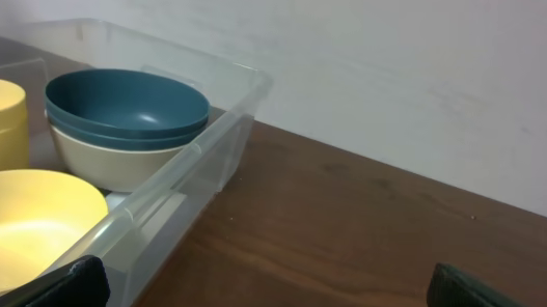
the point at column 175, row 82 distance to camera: 414 millimetres
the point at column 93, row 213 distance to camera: 255 millimetres
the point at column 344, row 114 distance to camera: 600 millimetres
